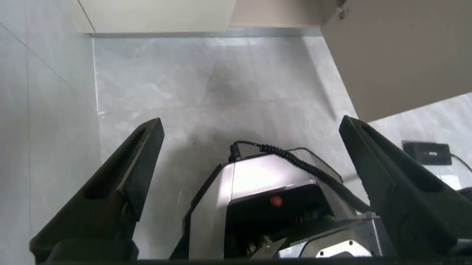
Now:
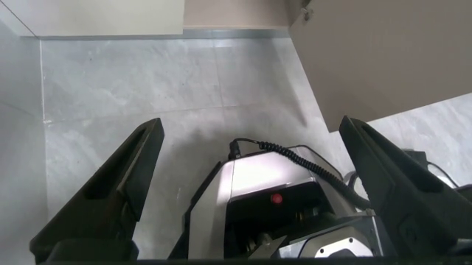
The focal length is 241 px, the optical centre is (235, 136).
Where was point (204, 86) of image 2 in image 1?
[242, 81]
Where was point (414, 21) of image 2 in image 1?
[459, 15]
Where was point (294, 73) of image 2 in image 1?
[323, 69]
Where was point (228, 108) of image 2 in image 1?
[265, 102]
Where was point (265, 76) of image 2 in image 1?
[296, 72]
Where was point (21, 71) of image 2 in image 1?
[84, 65]
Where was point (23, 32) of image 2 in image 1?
[86, 29]
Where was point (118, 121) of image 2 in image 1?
[164, 114]
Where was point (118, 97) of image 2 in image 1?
[163, 91]
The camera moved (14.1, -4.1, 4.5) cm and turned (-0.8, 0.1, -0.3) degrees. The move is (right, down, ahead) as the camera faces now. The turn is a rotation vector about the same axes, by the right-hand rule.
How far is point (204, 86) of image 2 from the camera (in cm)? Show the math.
Same point in image 1: (242, 81)
Lens distortion: small
Without the rotation = (242, 81) rotated by (0.8, -0.1, 0.3) degrees = (242, 77)
Disparity in x = 242 − 204 = 38 px
Pixels from centre = 242 − 235 = 7 px
Depth = (focal length × move right − pixels from centre × move ahead) ÷ disparity = (241 × 14.1 − 7 × 4.5) ÷ 38 = (3398.1 − 31.5) ÷ 38 = 3366.6 ÷ 38 = 88.6 cm
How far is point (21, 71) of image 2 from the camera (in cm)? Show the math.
Same point in image 1: (84, 65)
Lens distortion: small
Without the rotation = (84, 65) rotated by (0.8, -0.1, 0.3) degrees = (83, 60)
Disparity in x = 83 − 21 = 62 px
Pixels from centre = 83 − 235 = -152 px
Depth = (focal length × move right − pixels from centre × move ahead) ÷ disparity = (241 × 14.1 − (-152) × 4.5) ÷ 62 = (3398.1 − (-684)) ÷ 62 = 4082.1 ÷ 62 = 65.8 cm
